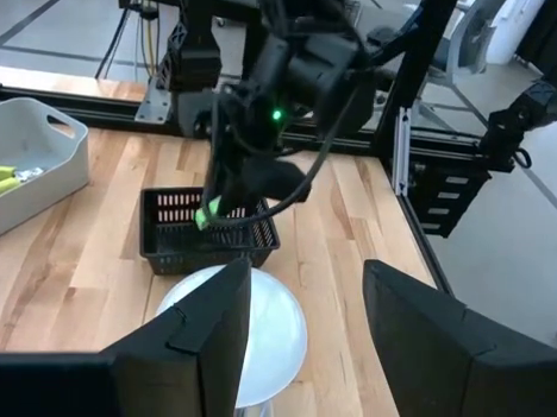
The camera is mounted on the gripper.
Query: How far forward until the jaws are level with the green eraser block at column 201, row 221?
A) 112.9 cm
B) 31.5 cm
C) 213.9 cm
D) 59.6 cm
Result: B)
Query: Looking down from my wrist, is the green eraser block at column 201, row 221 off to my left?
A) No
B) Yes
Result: B)
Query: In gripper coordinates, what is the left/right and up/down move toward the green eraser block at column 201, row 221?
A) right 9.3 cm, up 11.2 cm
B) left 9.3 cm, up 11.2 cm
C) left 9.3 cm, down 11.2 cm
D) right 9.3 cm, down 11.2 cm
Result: C)
